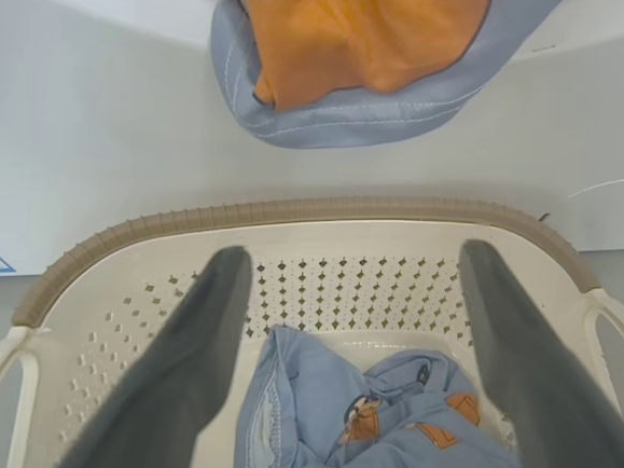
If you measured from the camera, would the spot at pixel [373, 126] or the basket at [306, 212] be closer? spot at pixel [373, 126]
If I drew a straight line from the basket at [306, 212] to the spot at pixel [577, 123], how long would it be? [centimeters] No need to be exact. 15
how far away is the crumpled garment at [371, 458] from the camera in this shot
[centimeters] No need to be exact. 32
